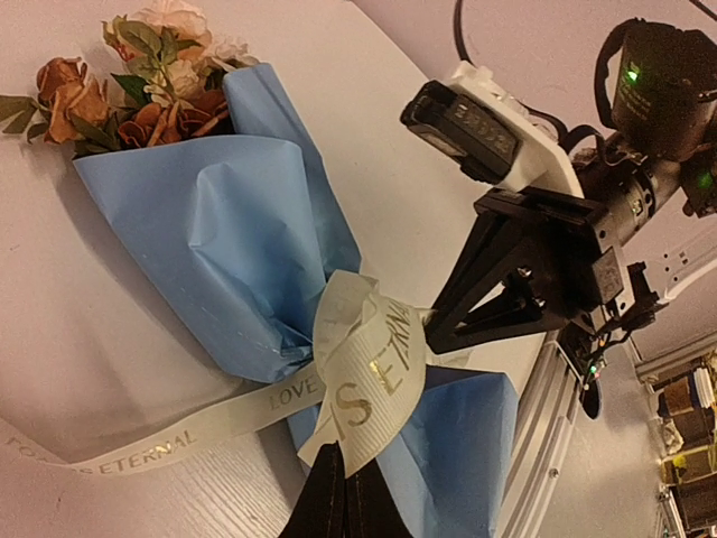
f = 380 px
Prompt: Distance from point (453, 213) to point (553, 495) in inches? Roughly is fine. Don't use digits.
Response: Fourteen inches

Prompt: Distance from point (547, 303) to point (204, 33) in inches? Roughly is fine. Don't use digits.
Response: Twelve inches

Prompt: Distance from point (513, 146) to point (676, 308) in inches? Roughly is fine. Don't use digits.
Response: Twenty-nine inches

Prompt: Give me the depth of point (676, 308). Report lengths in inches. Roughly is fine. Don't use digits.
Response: Twenty-three inches

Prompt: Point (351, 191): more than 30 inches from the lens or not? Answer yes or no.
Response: No

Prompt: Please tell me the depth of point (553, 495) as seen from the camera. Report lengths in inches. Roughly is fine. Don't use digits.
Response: Thirteen inches

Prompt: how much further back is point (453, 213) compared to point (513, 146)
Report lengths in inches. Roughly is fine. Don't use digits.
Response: Twelve inches

